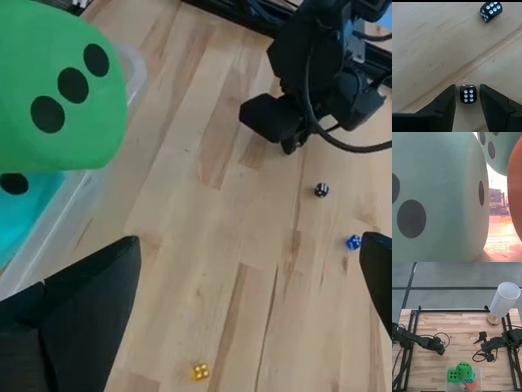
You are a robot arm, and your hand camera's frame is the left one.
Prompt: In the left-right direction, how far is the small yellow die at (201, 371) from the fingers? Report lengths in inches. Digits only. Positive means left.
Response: +1.3

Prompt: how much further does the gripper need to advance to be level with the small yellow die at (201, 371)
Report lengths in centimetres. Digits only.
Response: 15.4

